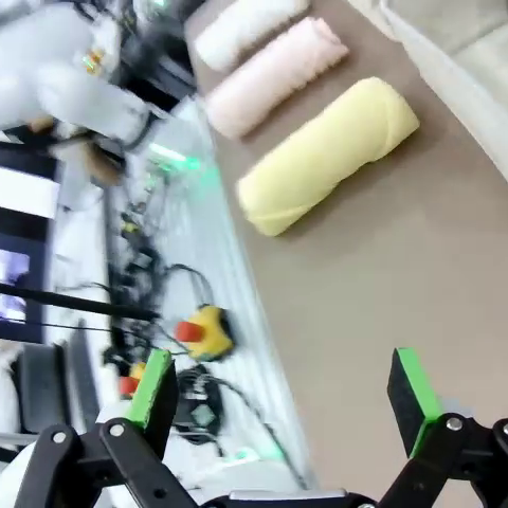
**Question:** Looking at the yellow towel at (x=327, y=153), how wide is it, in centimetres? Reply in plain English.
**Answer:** Width-wise, the yellow towel at (x=327, y=153) comes in at 7.3 centimetres.

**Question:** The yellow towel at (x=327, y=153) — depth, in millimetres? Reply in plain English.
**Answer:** The yellow towel at (x=327, y=153) has a depth from the camera of 379 millimetres.

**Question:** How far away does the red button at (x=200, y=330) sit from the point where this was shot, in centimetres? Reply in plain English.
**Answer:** From the viewpoint of this photo, the red button at (x=200, y=330) is 65.0 centimetres away.

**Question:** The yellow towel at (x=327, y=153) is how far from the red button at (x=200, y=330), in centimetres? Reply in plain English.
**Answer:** The red button at (x=200, y=330) and the yellow towel at (x=327, y=153) sit about 40.6 centimetres from each other.

